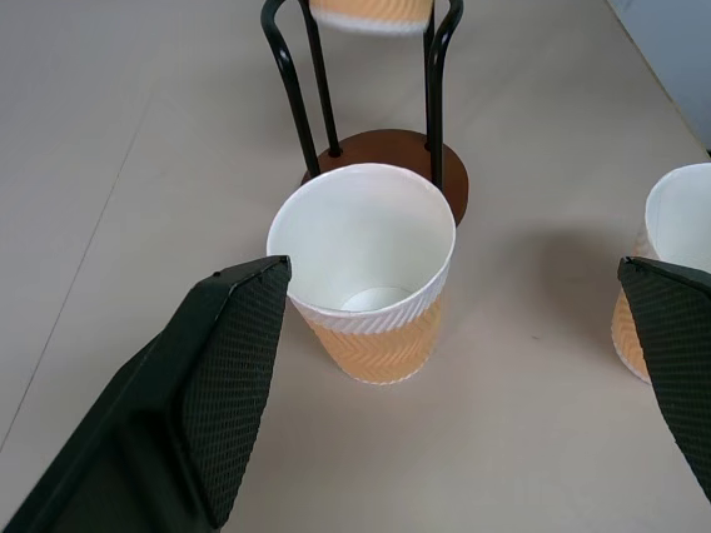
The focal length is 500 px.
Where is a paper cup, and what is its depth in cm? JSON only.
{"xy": [366, 233], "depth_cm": 23.1}
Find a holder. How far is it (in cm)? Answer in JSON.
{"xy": [348, 152], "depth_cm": 32.8}
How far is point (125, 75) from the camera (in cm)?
42.1
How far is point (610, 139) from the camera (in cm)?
33.3
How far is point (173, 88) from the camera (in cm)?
40.4
